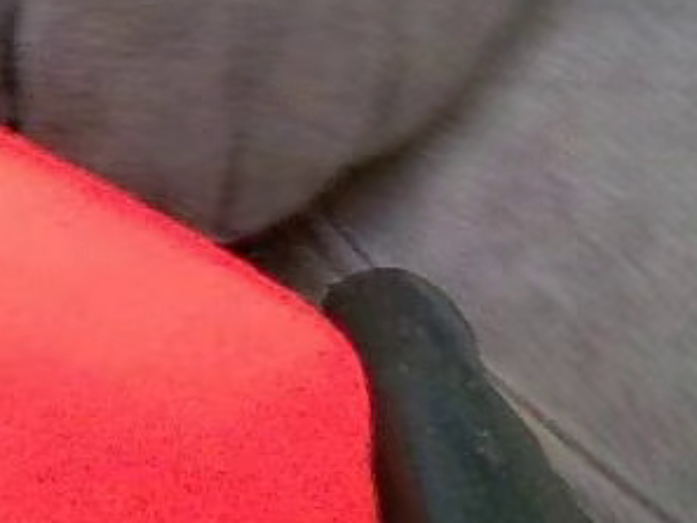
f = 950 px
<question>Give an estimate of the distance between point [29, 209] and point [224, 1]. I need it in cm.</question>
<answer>5.8 cm</answer>
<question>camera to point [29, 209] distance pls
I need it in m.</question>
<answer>0.061 m</answer>
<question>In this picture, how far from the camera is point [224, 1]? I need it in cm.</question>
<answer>11.1 cm</answer>
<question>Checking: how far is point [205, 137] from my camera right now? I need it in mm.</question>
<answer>119 mm</answer>
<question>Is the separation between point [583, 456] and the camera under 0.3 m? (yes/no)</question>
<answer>Yes</answer>
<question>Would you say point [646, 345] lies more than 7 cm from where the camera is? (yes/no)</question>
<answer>Yes</answer>
